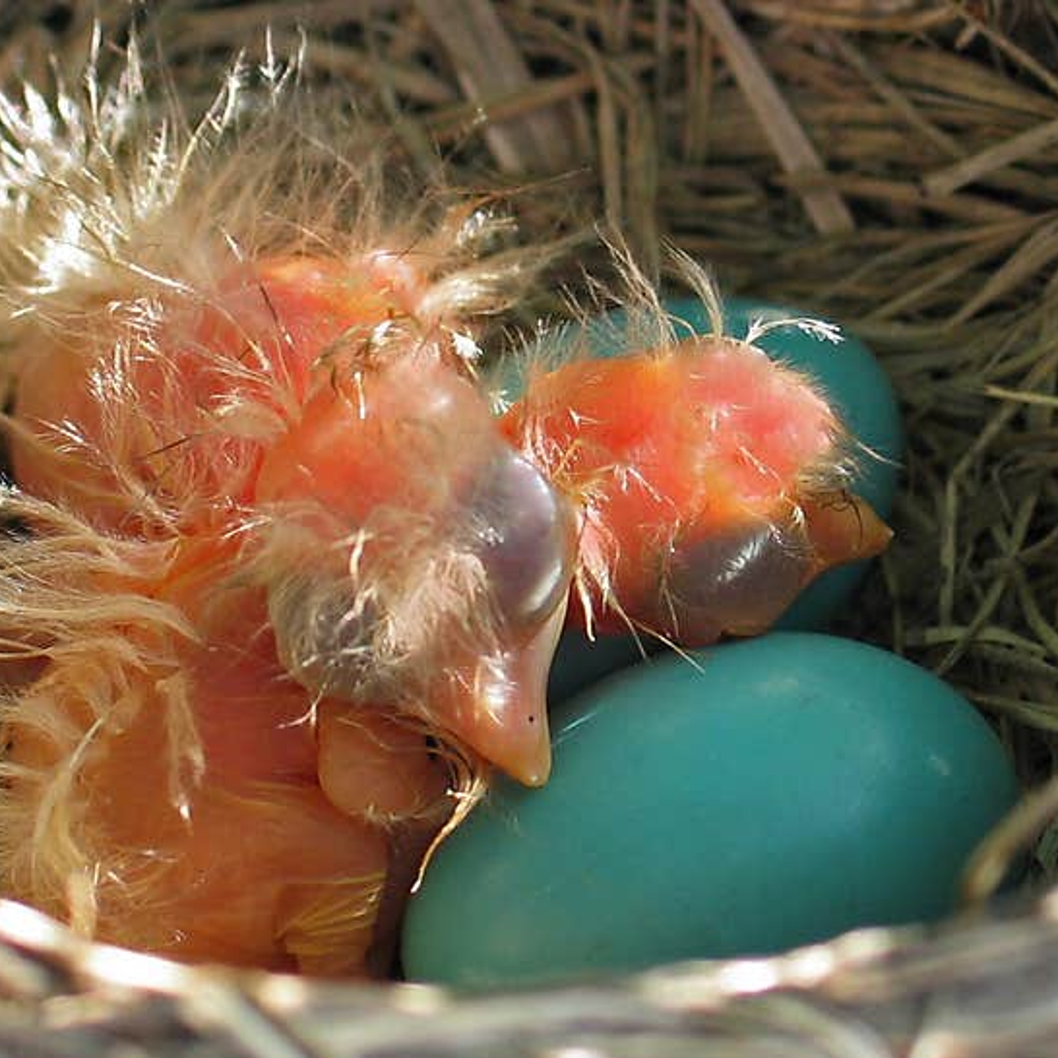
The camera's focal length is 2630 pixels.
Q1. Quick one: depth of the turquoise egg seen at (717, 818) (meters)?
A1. The turquoise egg seen at (717, 818) sits about 0.119 m away.

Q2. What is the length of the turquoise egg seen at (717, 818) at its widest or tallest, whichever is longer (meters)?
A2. Around 0.028 m long.

